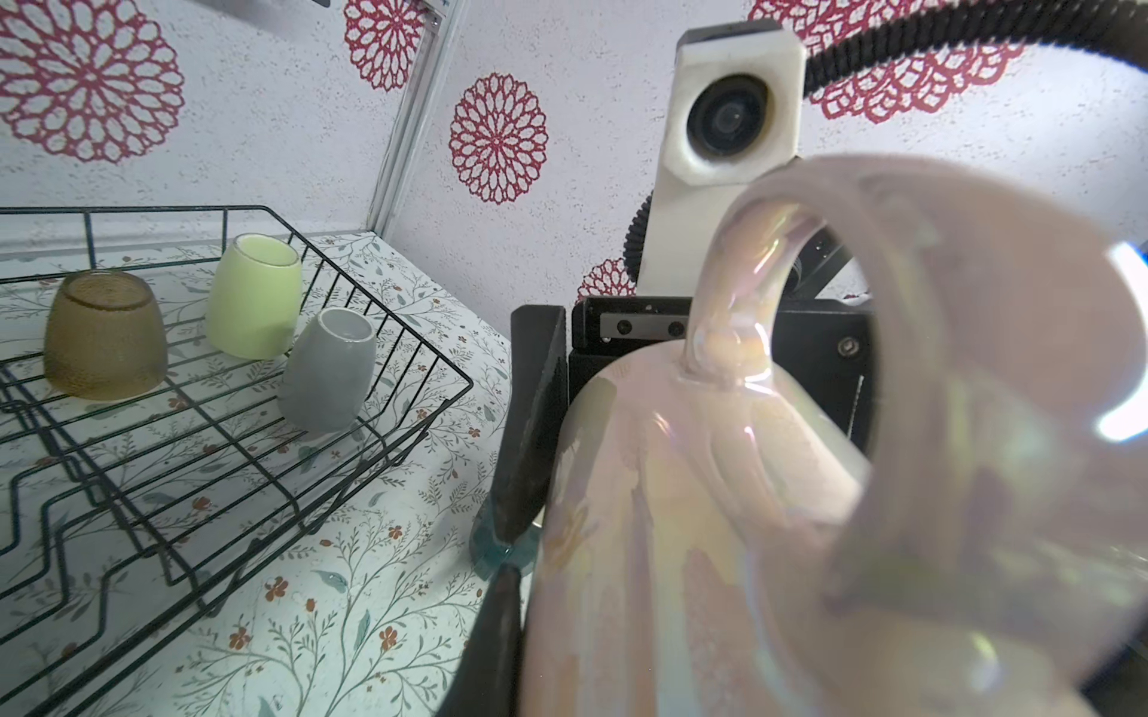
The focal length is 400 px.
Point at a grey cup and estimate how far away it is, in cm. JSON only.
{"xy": [324, 386], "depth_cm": 38.7}
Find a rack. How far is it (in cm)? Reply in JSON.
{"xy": [165, 489], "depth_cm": 32.7}
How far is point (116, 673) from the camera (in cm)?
24.3
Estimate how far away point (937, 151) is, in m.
0.539
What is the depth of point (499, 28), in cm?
69.3
